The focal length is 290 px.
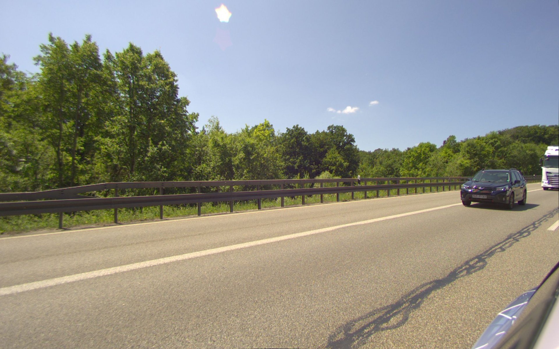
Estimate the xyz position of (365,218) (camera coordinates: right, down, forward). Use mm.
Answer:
(2852, 1444, 9186)

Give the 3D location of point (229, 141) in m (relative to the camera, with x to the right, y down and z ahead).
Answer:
(-3.26, -2.01, 20.50)

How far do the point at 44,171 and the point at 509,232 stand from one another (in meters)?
23.0

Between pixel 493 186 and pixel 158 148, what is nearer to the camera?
pixel 493 186

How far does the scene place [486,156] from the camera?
1913 inches

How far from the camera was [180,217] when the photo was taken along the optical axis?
9608 mm

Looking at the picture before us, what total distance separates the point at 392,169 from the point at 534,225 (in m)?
59.5

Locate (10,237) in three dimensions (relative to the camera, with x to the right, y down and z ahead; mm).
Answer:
(-5802, 1395, 6319)

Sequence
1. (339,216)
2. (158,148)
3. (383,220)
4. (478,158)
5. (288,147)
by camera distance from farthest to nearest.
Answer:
(288,147)
(478,158)
(158,148)
(339,216)
(383,220)

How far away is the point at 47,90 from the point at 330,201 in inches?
604

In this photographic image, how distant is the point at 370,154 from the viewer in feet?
241

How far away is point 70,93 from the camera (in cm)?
1640

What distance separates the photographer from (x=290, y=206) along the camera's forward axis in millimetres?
12868

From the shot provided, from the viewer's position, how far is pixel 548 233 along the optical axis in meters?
7.18

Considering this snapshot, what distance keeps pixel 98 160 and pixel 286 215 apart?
15.3 meters

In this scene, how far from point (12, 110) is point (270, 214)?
14.6m

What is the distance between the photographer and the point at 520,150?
7206cm

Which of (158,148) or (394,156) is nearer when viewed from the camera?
(158,148)

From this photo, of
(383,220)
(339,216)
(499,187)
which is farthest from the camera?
(499,187)

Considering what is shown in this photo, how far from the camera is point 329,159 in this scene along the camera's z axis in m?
77.6

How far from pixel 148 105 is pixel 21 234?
30.4 ft

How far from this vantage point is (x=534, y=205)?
13530 millimetres
